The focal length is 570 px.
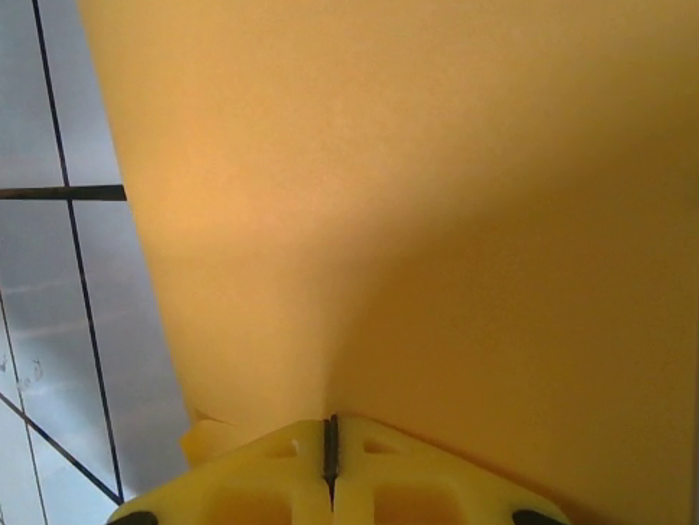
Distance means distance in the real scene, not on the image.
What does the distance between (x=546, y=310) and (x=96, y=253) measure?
5.05 inches

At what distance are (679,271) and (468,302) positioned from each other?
24 mm

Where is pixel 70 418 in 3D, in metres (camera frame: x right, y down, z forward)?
(-0.101, 0.056, 0.202)

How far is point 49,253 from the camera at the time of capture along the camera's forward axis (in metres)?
0.18

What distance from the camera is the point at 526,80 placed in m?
0.06

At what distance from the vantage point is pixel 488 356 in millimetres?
72

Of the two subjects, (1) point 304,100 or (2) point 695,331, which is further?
(1) point 304,100

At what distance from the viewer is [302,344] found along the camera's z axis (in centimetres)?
9.7

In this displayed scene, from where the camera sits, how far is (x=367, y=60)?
2.91 inches

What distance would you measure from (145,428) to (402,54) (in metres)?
0.13

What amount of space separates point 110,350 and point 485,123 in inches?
5.31

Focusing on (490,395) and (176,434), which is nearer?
(490,395)

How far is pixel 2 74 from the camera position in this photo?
179 mm

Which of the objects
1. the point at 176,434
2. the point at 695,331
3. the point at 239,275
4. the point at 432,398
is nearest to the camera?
the point at 695,331

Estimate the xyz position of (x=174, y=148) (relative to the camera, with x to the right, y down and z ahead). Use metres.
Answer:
(-0.034, -0.022, 0.109)

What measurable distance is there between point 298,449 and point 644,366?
0.148ft

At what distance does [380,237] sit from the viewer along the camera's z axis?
80 millimetres

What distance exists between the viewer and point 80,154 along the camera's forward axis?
5.84 inches

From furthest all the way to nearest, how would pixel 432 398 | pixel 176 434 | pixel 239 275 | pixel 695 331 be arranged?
pixel 176 434
pixel 239 275
pixel 432 398
pixel 695 331

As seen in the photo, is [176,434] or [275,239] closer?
[275,239]

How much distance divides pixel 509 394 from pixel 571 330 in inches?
0.48

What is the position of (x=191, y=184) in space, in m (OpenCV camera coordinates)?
(-0.031, -0.015, 0.108)

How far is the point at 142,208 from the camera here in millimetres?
125
